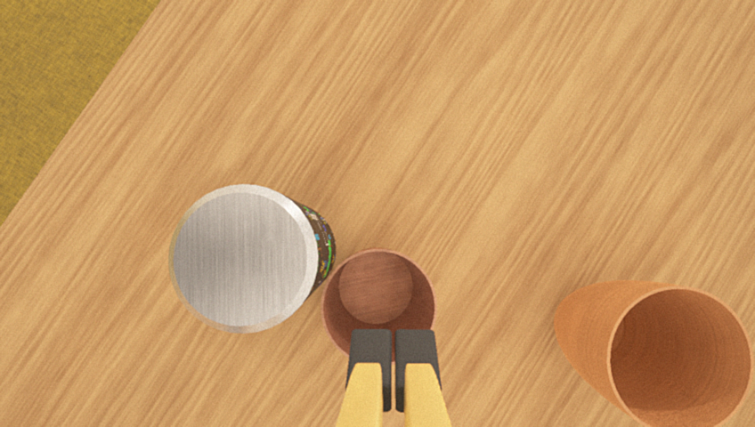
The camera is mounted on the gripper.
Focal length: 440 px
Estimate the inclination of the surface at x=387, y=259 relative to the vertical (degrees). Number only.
90
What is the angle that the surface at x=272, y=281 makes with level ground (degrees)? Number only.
0
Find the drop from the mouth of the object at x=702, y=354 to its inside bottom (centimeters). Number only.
9.0
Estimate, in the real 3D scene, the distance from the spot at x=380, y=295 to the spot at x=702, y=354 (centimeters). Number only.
19.4
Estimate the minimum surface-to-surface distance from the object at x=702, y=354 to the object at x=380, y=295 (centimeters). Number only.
8.7
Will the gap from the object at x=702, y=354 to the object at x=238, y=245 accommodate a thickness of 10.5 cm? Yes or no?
yes
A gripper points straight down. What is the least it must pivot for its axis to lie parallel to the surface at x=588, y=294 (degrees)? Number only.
6
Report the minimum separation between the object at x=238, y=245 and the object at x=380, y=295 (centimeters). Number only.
0.4
